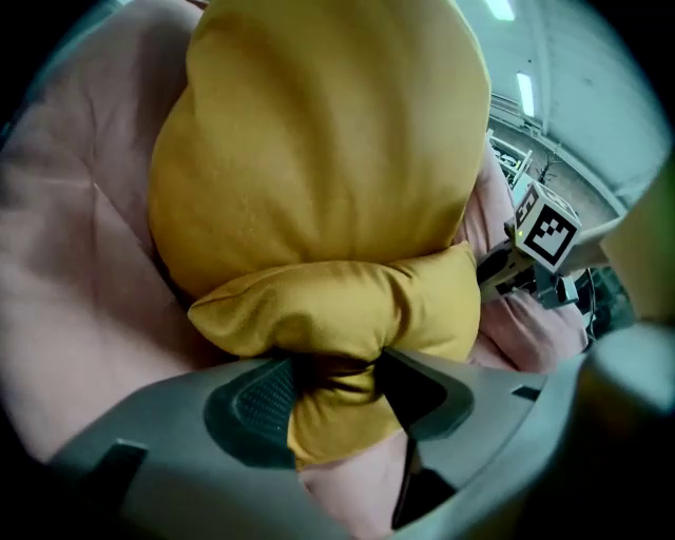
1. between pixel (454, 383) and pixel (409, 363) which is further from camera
pixel (409, 363)
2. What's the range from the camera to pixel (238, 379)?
approx. 5.1 cm
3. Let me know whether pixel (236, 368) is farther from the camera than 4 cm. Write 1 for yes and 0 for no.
1
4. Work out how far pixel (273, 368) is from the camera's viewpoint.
approx. 6.5 cm
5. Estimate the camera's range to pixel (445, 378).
approx. 4.9 cm
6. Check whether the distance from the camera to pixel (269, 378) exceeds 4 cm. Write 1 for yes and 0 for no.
1
